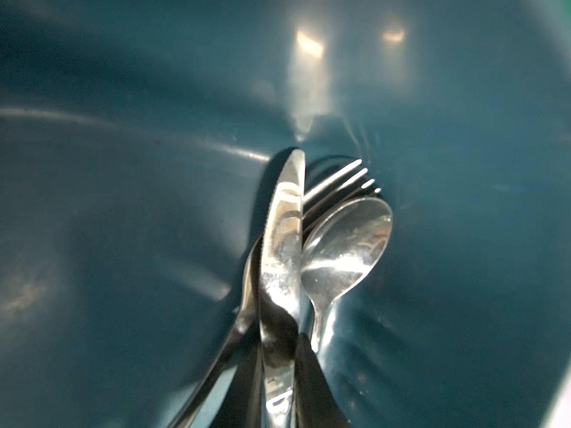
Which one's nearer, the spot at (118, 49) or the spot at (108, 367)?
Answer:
spot at (118, 49)
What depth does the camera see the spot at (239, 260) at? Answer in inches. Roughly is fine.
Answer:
3
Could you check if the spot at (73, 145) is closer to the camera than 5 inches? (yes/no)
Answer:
Yes.
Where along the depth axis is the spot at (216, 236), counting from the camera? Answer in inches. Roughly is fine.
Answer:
3
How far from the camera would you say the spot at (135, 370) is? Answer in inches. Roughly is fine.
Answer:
3
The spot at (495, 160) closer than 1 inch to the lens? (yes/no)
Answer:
No.
